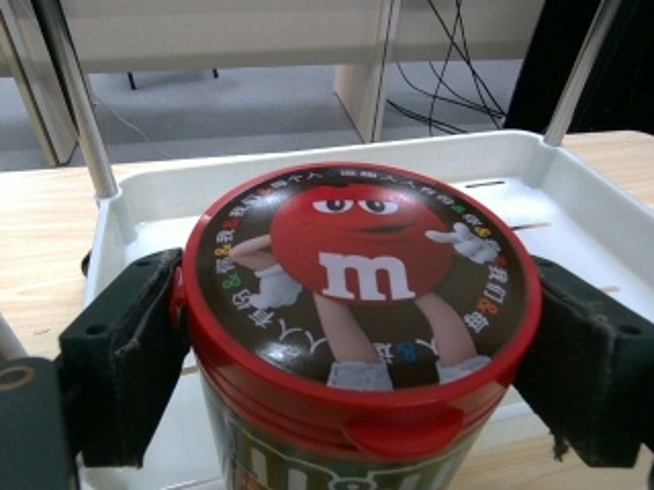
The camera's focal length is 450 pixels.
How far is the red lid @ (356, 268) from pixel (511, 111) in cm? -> 156
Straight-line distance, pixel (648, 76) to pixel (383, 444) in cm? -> 160
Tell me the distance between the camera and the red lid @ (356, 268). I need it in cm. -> 8
